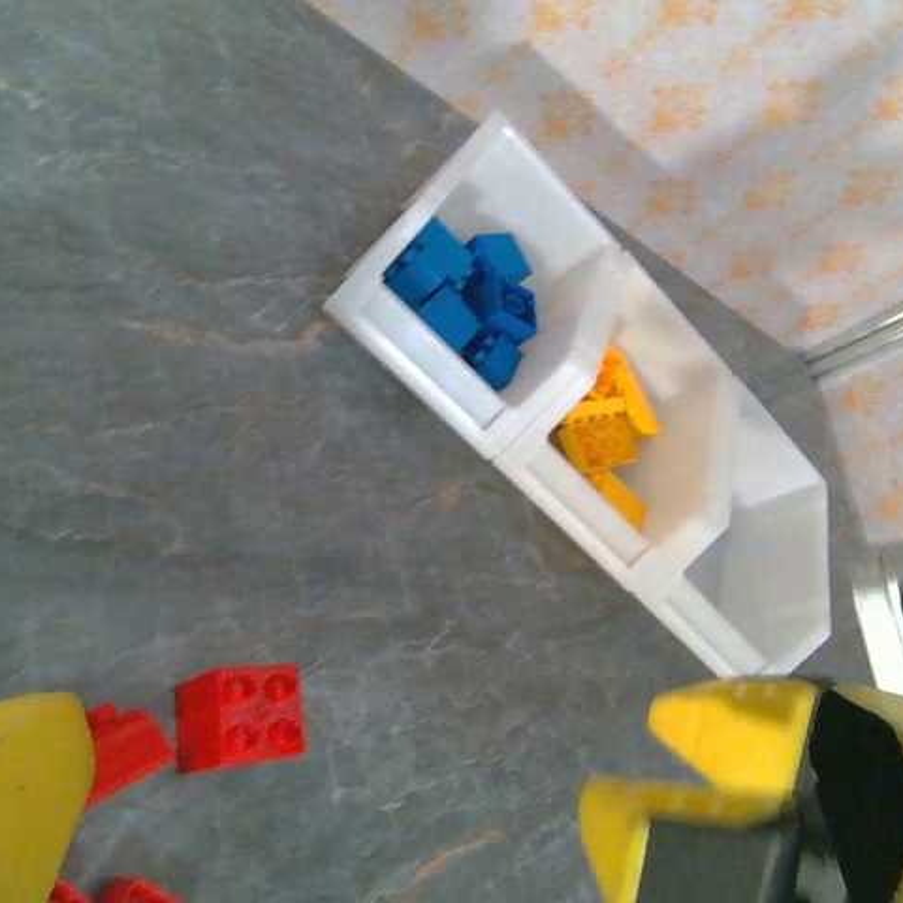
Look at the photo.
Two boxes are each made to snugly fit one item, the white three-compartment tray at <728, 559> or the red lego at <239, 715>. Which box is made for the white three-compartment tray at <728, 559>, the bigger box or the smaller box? the bigger box
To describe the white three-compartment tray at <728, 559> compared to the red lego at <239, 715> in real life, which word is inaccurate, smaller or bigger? smaller
